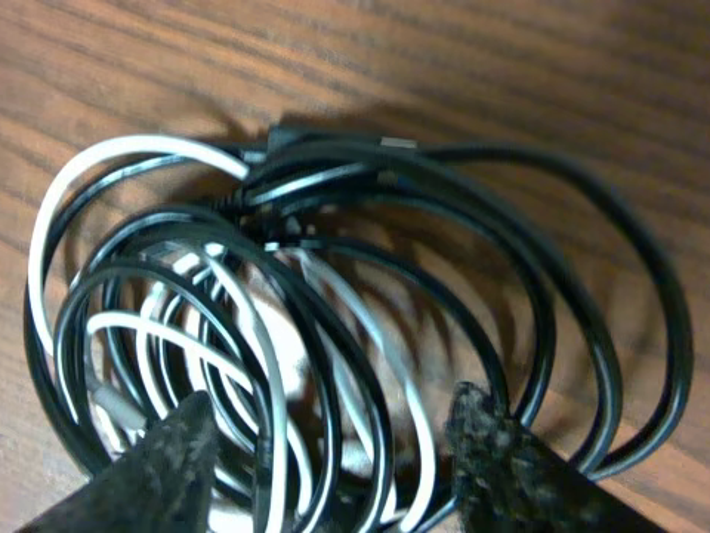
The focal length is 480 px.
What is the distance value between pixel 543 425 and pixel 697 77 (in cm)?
9.0

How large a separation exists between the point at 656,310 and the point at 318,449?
0.093 metres

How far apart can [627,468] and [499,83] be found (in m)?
0.104

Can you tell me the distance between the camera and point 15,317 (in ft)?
0.465

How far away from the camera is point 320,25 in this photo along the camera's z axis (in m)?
0.116

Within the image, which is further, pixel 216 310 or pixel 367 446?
pixel 367 446

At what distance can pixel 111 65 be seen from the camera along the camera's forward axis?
4.85 inches

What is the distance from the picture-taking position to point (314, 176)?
0.111m

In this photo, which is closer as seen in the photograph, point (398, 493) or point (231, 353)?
point (231, 353)

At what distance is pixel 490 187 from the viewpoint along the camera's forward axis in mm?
120

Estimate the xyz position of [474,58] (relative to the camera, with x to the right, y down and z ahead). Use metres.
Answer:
(0.028, -0.049, 0.115)

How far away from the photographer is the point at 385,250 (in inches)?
4.73

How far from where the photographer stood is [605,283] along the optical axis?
122 mm

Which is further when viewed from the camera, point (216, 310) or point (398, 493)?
point (398, 493)

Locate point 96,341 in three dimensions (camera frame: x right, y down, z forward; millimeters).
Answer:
(-75, 22, 133)

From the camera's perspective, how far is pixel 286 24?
0.117m

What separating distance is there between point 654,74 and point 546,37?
25 mm
